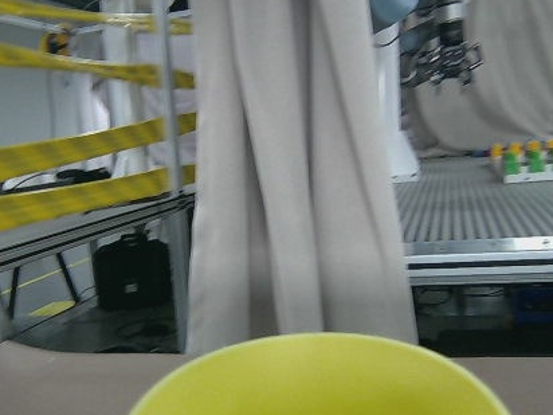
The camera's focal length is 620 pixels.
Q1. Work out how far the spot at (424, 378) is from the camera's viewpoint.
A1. about 0.139 metres

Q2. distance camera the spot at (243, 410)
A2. about 0.150 metres

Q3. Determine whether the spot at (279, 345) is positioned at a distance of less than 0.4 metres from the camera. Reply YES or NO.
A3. YES

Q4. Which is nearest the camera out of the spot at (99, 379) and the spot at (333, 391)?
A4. the spot at (333, 391)

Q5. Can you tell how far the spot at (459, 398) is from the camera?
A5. about 0.132 metres

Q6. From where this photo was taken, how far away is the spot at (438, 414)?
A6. about 0.137 metres

